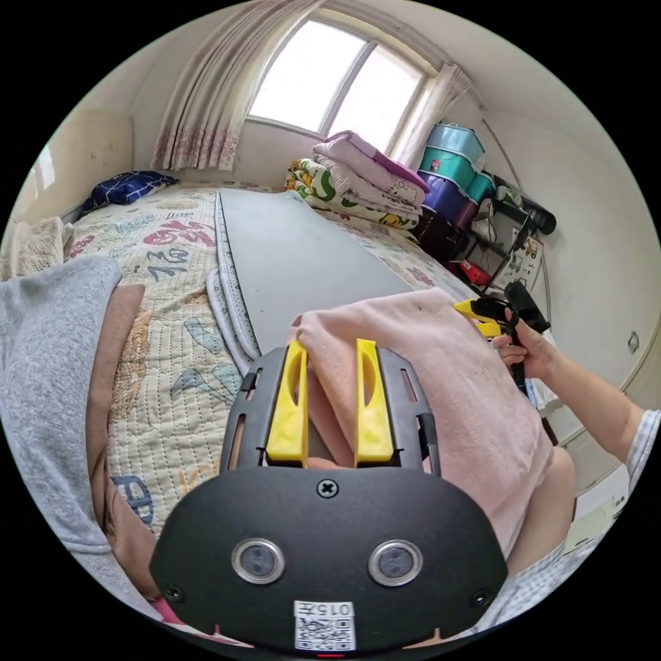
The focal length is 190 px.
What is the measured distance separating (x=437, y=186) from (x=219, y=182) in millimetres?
2177

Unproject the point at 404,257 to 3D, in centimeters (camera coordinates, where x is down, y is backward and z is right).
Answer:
(-44.2, -97.8, 40.0)

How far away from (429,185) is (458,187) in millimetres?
319

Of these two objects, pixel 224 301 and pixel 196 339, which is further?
pixel 224 301

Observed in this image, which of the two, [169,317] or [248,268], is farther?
[248,268]

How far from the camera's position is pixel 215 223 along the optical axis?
51.2cm

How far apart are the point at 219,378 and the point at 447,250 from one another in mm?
2675

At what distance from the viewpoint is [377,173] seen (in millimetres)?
1053

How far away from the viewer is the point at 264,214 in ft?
2.22

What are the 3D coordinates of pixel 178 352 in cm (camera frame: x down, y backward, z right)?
(2.0, -21.6, -21.0)

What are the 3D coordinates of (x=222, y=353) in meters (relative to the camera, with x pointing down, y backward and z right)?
(0.022, -0.245, -0.153)

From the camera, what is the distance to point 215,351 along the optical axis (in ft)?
0.79

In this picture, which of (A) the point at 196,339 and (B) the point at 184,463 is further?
(A) the point at 196,339

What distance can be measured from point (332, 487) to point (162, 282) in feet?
1.45

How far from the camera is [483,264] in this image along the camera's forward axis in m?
2.04

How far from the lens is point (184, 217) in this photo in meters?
0.48

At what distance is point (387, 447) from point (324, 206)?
1.44 m

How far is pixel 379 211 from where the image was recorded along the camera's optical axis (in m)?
1.28

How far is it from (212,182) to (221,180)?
86 millimetres

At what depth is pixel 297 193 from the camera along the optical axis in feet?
3.82

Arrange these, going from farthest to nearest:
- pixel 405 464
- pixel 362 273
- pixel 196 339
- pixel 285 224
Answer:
pixel 285 224, pixel 362 273, pixel 196 339, pixel 405 464

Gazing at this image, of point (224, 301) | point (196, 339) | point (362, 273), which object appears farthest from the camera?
point (362, 273)

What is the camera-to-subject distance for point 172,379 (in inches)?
7.44
